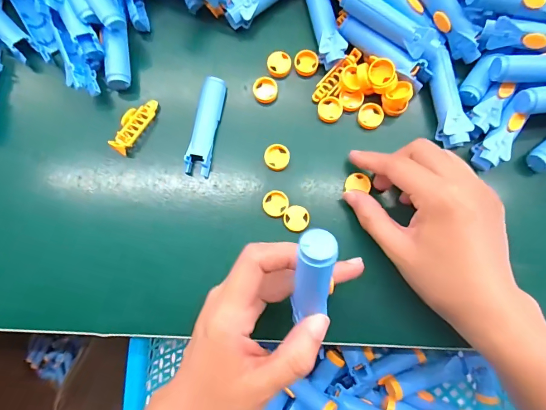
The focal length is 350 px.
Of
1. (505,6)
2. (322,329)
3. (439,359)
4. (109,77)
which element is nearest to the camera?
(322,329)

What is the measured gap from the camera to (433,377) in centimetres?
32.5

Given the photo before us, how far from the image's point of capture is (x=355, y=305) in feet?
0.91

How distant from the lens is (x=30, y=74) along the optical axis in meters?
0.31

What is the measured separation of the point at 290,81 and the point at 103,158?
0.18 m

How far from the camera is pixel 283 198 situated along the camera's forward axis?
26.8cm

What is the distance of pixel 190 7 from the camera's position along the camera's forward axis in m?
0.29

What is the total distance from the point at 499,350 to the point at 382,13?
23.3 cm

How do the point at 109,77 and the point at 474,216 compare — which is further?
the point at 109,77

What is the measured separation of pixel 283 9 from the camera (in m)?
0.30

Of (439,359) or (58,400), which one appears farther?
(58,400)

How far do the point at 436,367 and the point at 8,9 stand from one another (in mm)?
495

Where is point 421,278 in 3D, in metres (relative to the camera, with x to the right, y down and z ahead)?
(0.091, 0.045, 0.212)

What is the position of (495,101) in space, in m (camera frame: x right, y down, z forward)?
(0.166, -0.077, 0.257)

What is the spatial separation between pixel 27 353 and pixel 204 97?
0.98 metres

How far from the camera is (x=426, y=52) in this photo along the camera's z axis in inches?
9.92

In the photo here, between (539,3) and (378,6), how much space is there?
0.11 meters

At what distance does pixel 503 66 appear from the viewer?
0.24 meters

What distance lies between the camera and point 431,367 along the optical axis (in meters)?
0.33

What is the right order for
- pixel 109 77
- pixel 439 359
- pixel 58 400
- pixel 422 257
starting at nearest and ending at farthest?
pixel 422 257, pixel 109 77, pixel 439 359, pixel 58 400

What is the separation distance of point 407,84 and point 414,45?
0.03 metres

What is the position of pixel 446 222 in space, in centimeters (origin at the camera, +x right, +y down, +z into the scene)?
(10.0, 1.0, 19.9)

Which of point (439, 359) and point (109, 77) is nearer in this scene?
point (109, 77)
